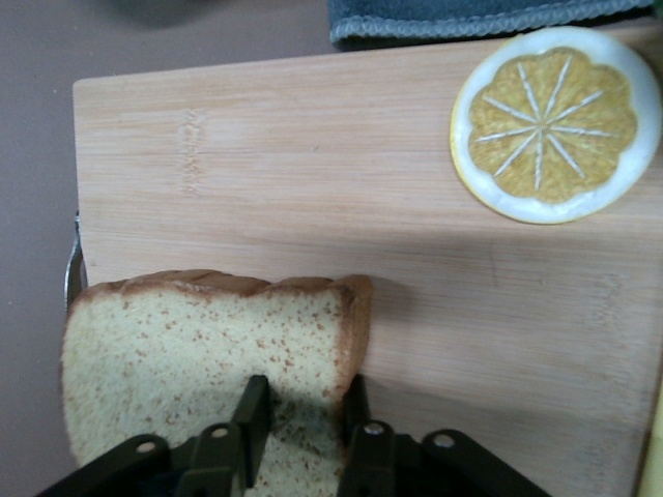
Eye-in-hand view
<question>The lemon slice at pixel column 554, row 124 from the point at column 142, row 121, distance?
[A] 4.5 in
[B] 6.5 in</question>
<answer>B</answer>
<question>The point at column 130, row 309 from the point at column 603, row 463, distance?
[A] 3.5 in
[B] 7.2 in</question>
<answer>B</answer>
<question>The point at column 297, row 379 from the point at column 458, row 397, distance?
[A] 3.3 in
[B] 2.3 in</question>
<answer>B</answer>
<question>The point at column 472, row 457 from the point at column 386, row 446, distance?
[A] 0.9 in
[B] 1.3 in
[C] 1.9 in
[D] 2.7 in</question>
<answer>A</answer>
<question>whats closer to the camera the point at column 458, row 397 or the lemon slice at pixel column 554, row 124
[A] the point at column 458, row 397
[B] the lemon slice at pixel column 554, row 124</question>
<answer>B</answer>
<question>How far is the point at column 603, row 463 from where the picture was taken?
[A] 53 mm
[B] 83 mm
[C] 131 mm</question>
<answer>C</answer>
